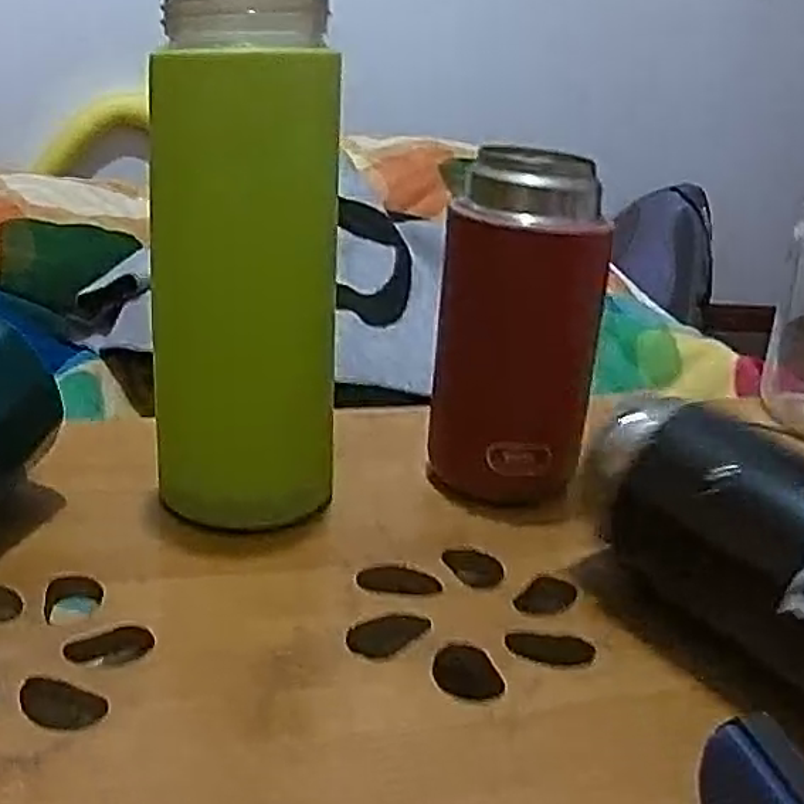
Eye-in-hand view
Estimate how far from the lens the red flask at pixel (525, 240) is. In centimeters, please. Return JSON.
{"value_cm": 27.6}
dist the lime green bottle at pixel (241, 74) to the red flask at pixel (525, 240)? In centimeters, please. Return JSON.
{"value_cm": 10.7}
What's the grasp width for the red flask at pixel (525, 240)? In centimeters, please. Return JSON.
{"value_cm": 5.7}
